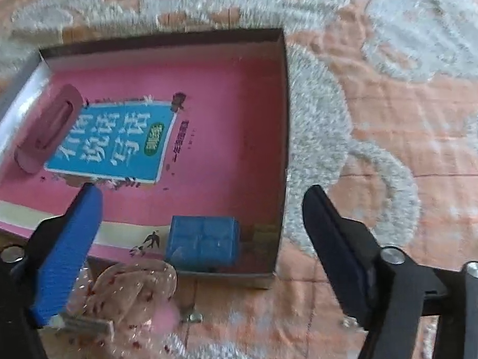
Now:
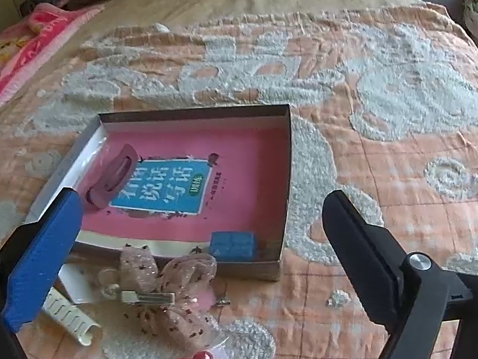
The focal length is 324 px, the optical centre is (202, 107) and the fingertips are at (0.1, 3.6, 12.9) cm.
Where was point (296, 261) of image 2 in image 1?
[298, 260]
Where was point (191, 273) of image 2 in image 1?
[137, 291]
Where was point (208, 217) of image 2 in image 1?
[169, 187]
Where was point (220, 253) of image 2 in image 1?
[183, 254]
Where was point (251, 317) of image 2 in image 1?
[232, 341]
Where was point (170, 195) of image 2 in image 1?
[119, 154]
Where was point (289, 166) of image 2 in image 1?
[284, 113]
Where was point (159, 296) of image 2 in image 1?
[92, 323]
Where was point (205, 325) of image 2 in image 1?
[164, 356]
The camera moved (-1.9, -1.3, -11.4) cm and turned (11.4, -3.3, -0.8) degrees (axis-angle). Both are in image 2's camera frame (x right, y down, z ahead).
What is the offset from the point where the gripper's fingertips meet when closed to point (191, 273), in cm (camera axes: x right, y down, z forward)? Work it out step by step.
Match in image 1: (137, 291)
Lens distortion: significant, but it mostly cancels in the depth
With the camera's turn undone = (137, 291) rotated by (-11.4, 3.3, 0.8) degrees = (145, 385)
Shift in y = 385 − 273 = 112 px
Pixels from centre = 385 − 107 = 278 px
Depth = (focal length × move down − pixels from centre × move ahead) ÷ shift = (324 × (-1.3) − 278 × (-11.4)) ÷ 112 = (-421.2 − (-3169.2)) ÷ 112 = 2748 ÷ 112 = 24.5 cm
Right of the camera ≈ -0.9 cm
Down from the camera ≈ 13.8 cm
From the fingertips = (right, down, depth) − fingertips = (-0.9, 13.8, 24.5) − (0.1, 3.6, 12.9) = (-1.0, 10.2, 11.6) cm
Would the fingertips close on that exact spot? no
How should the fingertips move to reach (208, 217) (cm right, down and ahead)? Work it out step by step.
Match in image 1: (169, 187)
Lens distortion: too large to triangulate
Depth ≈ 34.0 cm
Right of the camera ≈ 0.6 cm
Down from the camera ≈ 12.1 cm
From the fingertips = (right, down, depth) − fingertips = (0.6, 12.1, 34.0) − (0.1, 3.6, 12.9) = (0.5, 8.5, 21.1) cm
Would the fingertips close on that exact spot? no
